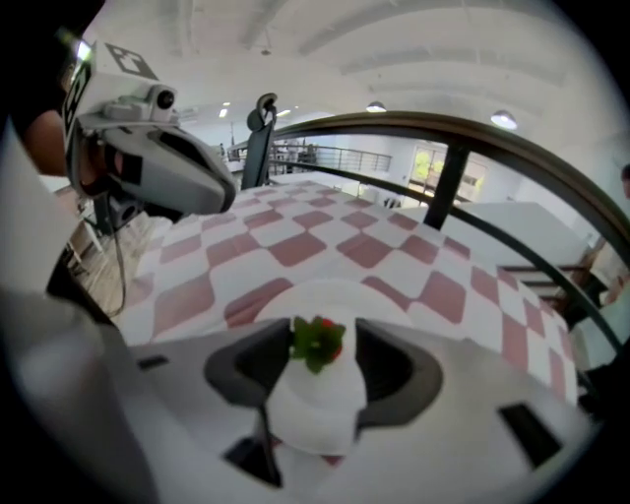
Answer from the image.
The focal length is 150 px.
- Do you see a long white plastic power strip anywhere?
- No.
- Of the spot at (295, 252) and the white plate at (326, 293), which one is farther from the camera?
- The spot at (295, 252).
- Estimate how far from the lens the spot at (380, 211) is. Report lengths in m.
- Roughly 0.390 metres.
